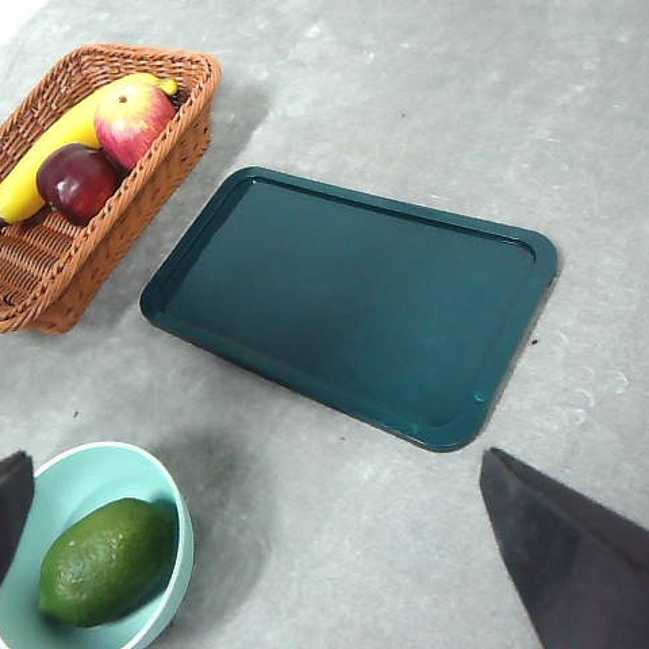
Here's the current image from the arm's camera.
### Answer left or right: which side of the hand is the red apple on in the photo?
Left.

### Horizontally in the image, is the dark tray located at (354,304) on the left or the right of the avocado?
Right.

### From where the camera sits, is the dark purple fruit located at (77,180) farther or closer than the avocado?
Farther.

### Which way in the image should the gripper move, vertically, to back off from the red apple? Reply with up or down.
Down.

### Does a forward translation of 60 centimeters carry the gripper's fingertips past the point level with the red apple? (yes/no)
Yes.

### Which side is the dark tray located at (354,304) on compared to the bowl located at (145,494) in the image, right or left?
Right.

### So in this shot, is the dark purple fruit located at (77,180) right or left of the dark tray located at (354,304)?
Left.

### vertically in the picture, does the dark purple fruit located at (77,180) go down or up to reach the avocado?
Down.

